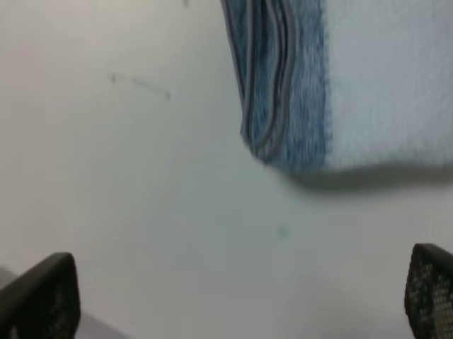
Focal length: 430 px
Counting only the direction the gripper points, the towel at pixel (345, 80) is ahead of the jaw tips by 19 centimetres.
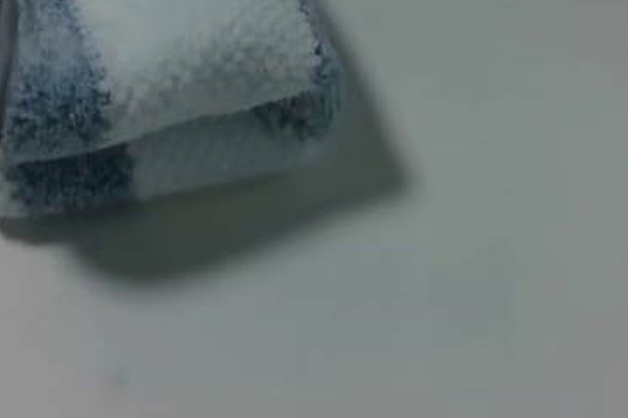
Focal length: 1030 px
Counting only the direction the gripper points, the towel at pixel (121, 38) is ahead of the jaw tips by 30 centimetres.
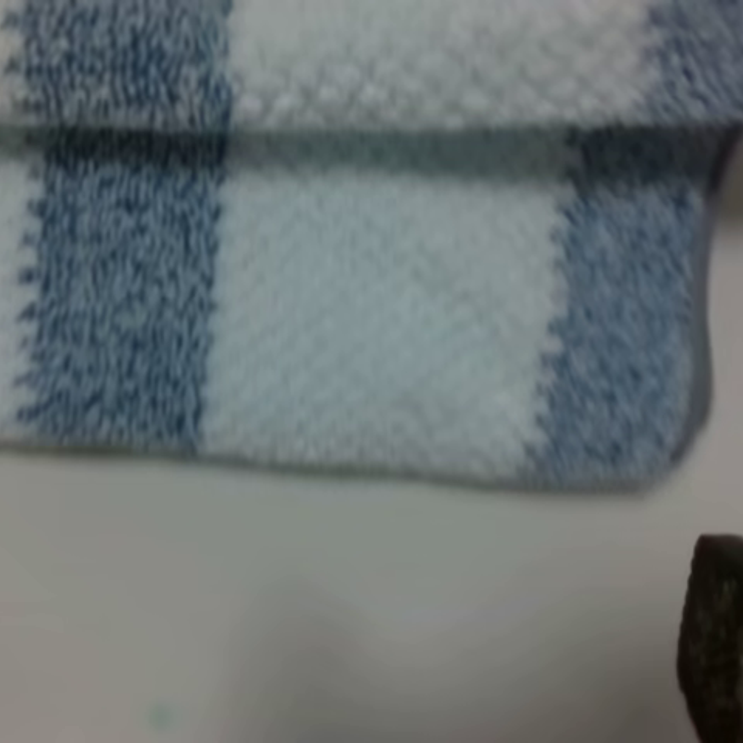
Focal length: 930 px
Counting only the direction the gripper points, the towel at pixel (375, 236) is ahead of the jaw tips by 14 centimetres.
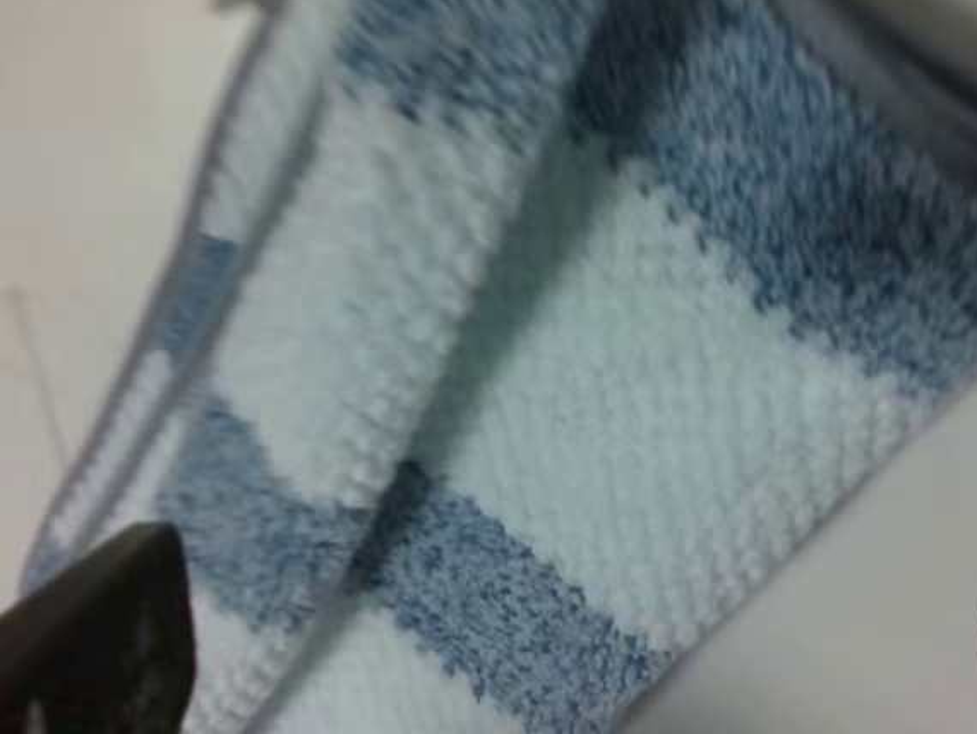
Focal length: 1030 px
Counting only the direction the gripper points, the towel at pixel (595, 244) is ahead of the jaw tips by 10 centimetres.
